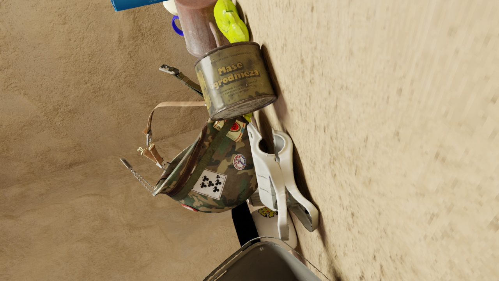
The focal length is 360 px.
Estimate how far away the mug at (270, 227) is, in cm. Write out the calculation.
Endpoints: (249, 205), (296, 247)
True size ≈ 12.4 cm
Size in the image = √((296 - 249)² + (247 - 205)²) = 63 px
Distance from the camera = focal length · true size / size in the image = 360 · 12.4 / 63 = 70.9 cm
